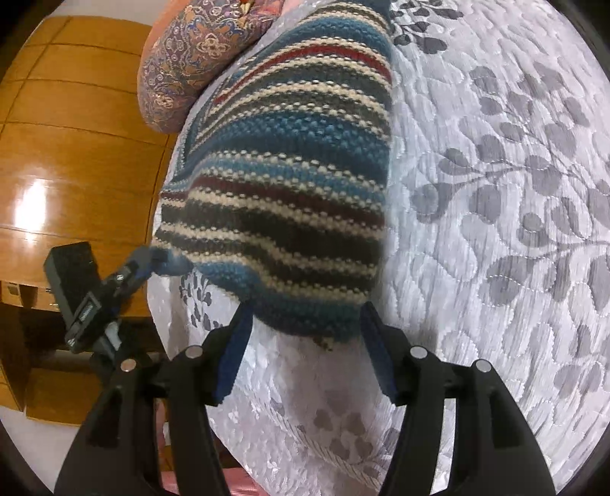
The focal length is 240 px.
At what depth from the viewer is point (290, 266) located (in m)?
0.120

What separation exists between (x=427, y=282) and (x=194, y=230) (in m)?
0.148

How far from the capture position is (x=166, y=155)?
149.7cm

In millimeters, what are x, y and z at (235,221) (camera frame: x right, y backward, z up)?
(-40, -128, 16)

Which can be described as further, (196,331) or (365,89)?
(196,331)

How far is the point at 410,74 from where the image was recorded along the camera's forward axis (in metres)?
0.125

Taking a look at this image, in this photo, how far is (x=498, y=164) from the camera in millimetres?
90

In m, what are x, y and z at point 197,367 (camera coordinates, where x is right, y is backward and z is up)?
(-0.036, -0.065, -0.039)

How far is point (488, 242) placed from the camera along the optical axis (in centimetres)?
9.5

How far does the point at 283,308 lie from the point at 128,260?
0.529 feet

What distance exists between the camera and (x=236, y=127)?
0.403 feet

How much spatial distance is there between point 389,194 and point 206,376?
13.9cm

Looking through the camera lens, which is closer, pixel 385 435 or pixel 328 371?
pixel 385 435

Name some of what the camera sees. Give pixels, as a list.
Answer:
- wooden wardrobe (76, 133)

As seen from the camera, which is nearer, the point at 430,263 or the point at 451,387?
the point at 451,387

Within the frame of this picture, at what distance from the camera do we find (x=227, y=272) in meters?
0.145

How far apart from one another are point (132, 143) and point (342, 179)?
1.920 m

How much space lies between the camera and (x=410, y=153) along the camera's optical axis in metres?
0.130
